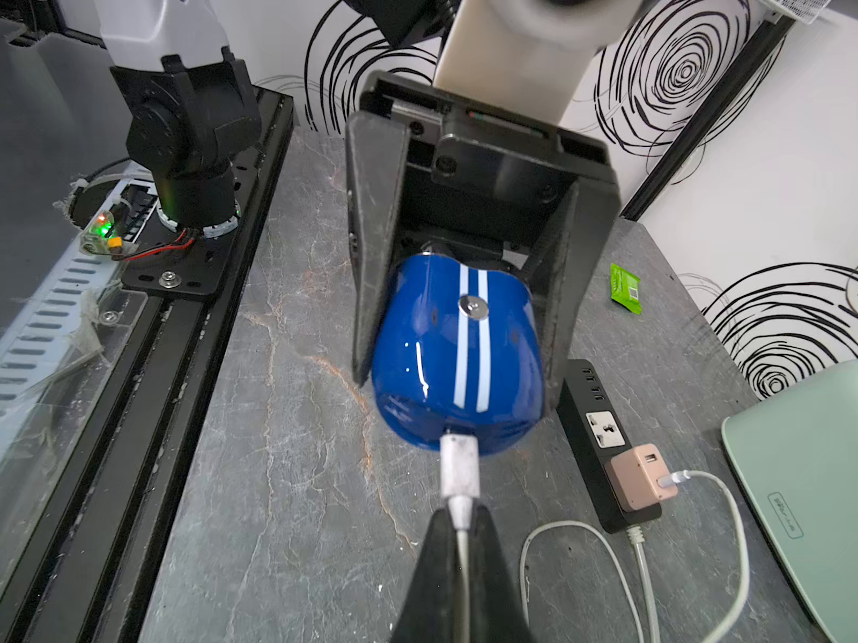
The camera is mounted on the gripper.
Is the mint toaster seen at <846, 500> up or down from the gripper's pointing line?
down

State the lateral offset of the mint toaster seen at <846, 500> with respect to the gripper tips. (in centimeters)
right: 34.7 centimetres

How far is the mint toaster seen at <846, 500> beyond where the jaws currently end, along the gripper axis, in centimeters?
roughly 16.2 centimetres

